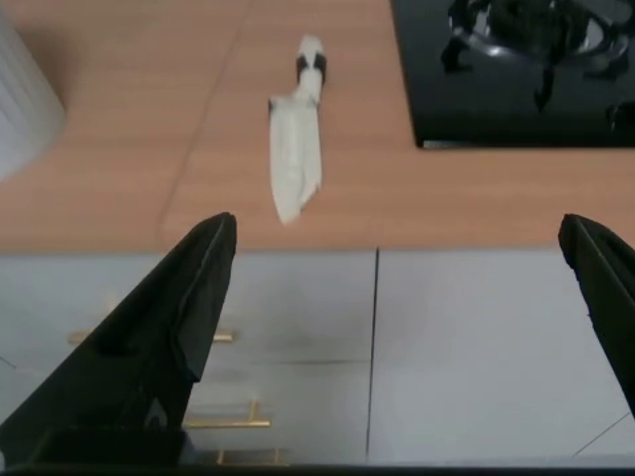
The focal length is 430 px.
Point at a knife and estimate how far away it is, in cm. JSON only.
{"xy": [293, 110], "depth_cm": 38.9}
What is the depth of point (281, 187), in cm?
33.5
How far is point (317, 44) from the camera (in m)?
0.455
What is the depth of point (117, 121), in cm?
39.1
